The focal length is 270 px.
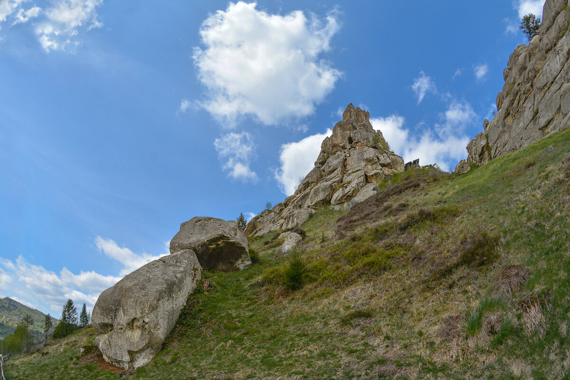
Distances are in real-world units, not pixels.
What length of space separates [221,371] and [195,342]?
4848mm

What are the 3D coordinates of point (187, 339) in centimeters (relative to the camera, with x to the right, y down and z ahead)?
(-605, 926, 1672)

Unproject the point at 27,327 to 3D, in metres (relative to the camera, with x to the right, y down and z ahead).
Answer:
(-70.43, 37.52, 73.81)

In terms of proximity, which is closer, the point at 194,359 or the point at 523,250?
the point at 523,250

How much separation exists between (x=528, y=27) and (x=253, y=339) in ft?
291

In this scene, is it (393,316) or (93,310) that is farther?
(93,310)

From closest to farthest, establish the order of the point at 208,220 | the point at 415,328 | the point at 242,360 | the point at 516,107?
the point at 415,328
the point at 242,360
the point at 208,220
the point at 516,107

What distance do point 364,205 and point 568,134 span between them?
26.9m

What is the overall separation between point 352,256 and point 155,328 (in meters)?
14.8

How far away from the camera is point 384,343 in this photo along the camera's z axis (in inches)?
424

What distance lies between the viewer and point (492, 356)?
7.61 m

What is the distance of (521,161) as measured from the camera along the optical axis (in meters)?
28.2

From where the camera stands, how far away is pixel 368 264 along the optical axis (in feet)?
63.0

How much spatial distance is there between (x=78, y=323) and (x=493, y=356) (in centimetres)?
10180

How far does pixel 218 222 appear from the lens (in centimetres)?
2867

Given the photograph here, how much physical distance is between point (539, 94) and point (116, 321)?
57676 millimetres

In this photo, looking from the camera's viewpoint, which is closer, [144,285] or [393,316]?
[393,316]

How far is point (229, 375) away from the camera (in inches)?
455

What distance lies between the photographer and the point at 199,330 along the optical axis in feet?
56.9

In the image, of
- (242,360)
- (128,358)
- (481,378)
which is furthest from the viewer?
(128,358)

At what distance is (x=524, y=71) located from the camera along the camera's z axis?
4878 cm

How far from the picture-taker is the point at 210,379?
1157 cm

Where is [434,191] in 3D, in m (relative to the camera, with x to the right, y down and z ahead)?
(22.48, 0.18, 40.44)
